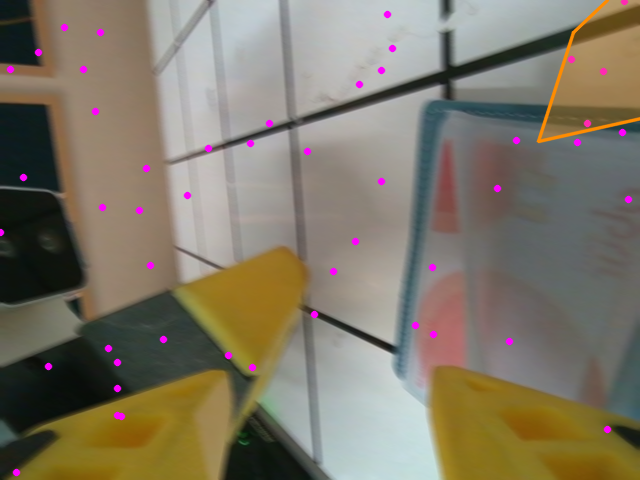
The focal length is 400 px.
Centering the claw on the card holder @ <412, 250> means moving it 0.031 m to the right and 0.007 m up.
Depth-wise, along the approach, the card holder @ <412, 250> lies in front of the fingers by 0.059 m.
